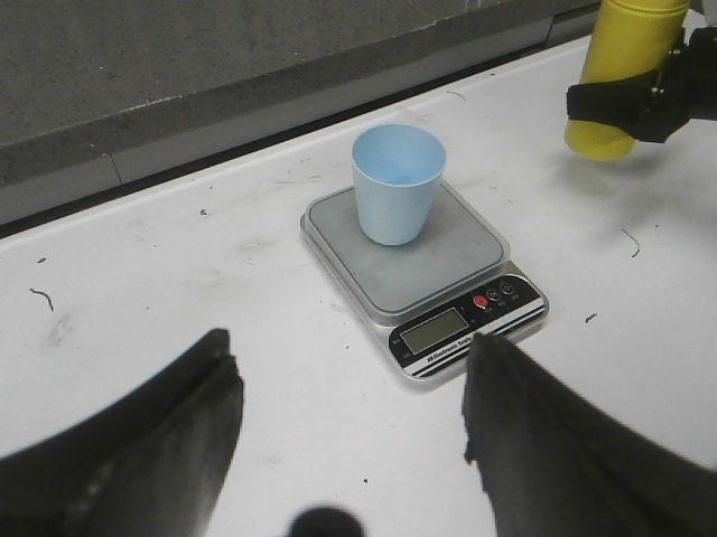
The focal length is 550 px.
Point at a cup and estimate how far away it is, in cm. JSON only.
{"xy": [399, 159], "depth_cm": 46.1}
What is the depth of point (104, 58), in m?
0.54
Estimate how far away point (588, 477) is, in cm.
7.4
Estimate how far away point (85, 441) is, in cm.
7.5
